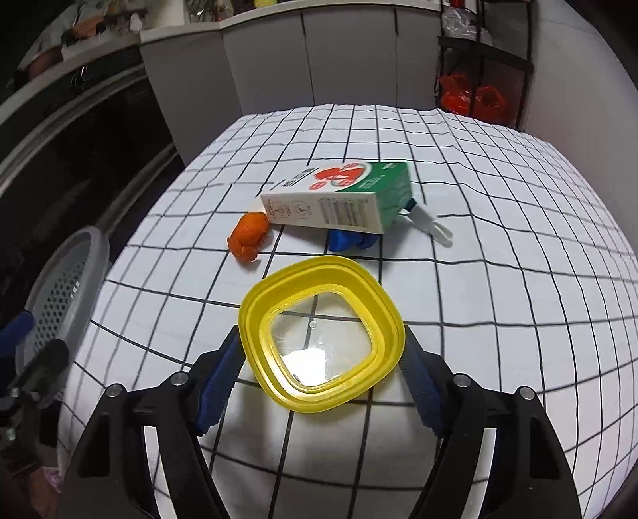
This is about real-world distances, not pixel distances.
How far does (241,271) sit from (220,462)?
0.426 feet

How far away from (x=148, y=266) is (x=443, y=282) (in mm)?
245

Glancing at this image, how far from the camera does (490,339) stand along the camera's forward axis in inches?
4.63

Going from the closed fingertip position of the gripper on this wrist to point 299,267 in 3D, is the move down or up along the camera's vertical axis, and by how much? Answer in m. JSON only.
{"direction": "up", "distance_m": 0.039}

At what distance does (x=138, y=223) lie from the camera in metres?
0.51

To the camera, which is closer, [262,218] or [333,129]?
[262,218]

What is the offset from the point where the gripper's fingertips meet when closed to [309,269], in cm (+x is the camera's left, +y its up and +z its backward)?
(0.7, 3.8, 0.0)

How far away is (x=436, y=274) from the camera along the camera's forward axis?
0.15 m

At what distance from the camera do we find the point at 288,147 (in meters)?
0.28

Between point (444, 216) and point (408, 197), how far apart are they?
0.06m

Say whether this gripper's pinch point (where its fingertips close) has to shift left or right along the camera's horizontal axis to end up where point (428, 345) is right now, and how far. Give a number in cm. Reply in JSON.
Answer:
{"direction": "right", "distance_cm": 5.9}

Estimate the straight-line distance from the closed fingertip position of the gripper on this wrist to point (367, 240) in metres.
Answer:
0.07

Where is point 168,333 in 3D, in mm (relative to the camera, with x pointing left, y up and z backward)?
(109, -43, -148)

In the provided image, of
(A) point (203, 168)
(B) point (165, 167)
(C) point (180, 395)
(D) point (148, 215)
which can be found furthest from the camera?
(B) point (165, 167)

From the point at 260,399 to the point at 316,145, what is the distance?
282 mm

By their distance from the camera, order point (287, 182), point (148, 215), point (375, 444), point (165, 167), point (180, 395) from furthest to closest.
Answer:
1. point (165, 167)
2. point (148, 215)
3. point (287, 182)
4. point (375, 444)
5. point (180, 395)

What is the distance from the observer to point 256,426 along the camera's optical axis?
10.9 cm

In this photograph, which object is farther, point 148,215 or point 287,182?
point 148,215

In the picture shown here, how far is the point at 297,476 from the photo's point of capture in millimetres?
91

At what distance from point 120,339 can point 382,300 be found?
0.20m

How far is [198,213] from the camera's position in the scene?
224 millimetres

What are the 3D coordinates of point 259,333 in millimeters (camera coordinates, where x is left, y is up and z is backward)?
(30, -30, -115)

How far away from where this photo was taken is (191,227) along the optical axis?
0.697ft

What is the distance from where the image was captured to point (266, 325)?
0.390 ft

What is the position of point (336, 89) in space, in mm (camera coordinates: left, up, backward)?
(-65, 763, -815)

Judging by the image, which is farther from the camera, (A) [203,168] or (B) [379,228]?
(A) [203,168]

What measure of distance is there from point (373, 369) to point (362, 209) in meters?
0.08
